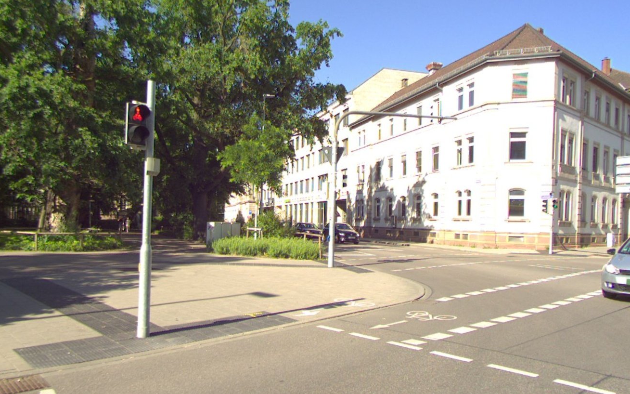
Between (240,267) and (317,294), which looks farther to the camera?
(240,267)

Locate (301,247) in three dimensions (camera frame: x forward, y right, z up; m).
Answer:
(18.98, -0.55, -1.95)

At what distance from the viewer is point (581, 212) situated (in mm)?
34735

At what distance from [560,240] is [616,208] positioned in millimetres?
12024

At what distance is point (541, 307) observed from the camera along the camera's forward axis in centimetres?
932

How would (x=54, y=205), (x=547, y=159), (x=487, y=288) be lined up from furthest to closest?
1. (x=547, y=159)
2. (x=54, y=205)
3. (x=487, y=288)

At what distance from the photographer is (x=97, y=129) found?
25.8 meters

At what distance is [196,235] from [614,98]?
34235 mm

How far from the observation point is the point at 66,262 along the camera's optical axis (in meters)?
13.5

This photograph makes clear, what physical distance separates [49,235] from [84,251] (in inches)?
140

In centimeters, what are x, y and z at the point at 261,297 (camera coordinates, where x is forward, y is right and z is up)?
(948, -108, -194)

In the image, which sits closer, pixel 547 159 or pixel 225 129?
pixel 225 129

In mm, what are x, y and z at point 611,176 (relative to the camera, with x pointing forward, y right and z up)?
(39620, 23159, 1524)

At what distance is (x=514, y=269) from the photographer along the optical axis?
16278 millimetres

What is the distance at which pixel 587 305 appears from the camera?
9.59 meters

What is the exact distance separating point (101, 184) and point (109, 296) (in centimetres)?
1344

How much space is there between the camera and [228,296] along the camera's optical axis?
9.39 meters

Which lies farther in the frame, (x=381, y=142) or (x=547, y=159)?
(x=381, y=142)

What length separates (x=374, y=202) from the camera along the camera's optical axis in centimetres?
4957

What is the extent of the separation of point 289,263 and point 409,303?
6.79 m

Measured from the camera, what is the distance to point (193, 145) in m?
36.0

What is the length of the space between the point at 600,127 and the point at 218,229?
30942 millimetres

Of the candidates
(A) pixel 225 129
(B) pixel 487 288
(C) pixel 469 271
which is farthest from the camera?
(A) pixel 225 129
